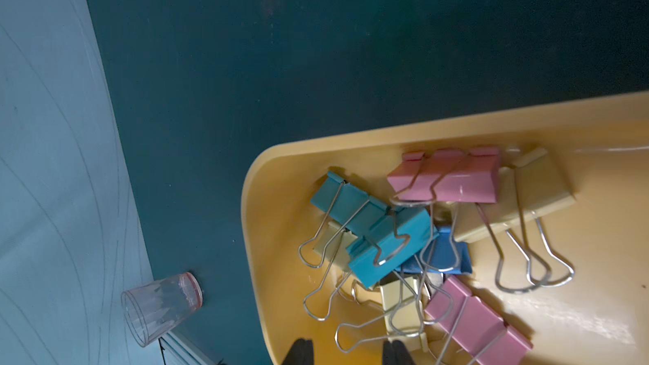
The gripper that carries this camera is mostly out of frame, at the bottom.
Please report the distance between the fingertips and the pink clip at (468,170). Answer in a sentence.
It measures 95mm.
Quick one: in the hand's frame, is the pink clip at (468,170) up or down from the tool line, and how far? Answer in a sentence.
Move 42mm up.
